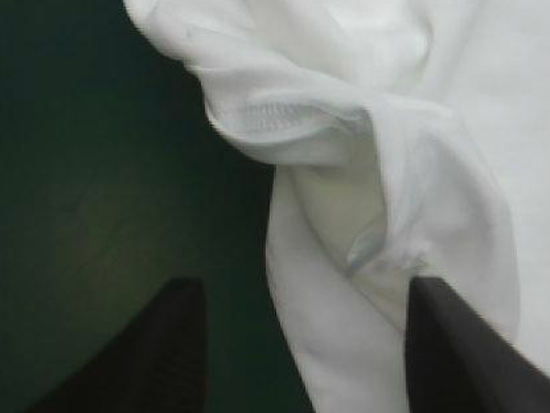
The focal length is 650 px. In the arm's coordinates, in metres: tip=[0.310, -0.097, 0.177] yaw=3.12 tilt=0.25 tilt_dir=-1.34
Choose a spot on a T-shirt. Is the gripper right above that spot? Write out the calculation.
T-shirt: pixel (415, 65)
Going straight down, the gripper lands at: (324, 222)
Gap right in the picture ~ 0.028 m
Gap up in the picture ~ 0.047 m
Picture right, in the arm's axes = (cos(yaw), sin(yaw)) = (cos(3.12), sin(3.12)) = (-1.000, 0.022)
Picture up, in the arm's axes = (-sin(yaw), cos(yaw)) = (-0.022, -1.000)
Move = gap right * picture right + gap up * picture up = 0.028 * (-1.000, 0.022) + 0.047 * (-0.022, -1.000) = (-0.029, -0.046) m
New position = tip + move = (0.310, -0.097) + (-0.029, -0.046) = (0.281, -0.143) m
Distance to move = sqrt((-0.029)**2 + (-0.046)**2) = 0.054 m
Lined up (within 0.02 m)? 0.054 >= 0.02, so no
